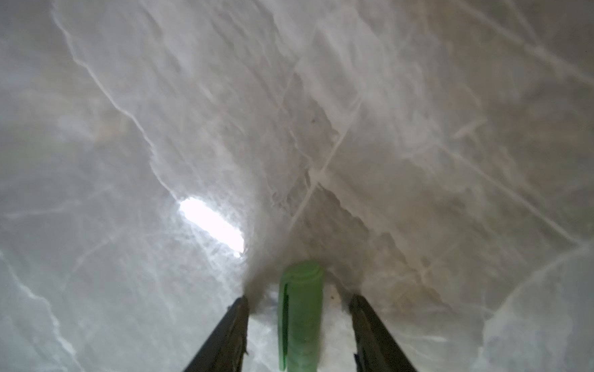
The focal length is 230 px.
Taking depth into account, what's the distance between point (201,79) and the green cap at (302,330)?
=> 9.4 cm
Point (517,83) is how far from point (508,323)?
=> 9.1 cm
How far apart are point (105,308) and point (44,349) in real space, point to point?
=> 4.3 cm
From where this photo was taken, how far away is the green cap at (302,330)?
=> 9.1 cm
Measure the straight-line distance from point (519,118) to point (372,293).
=> 7.9 cm
Next: point (372,293) or point (517,83), which is closer to the camera?
=> point (517,83)
What's the range from the camera to point (44,349)?
=> 11.0 cm
How far back from the lens is point (105,308)?
=> 10.2 cm
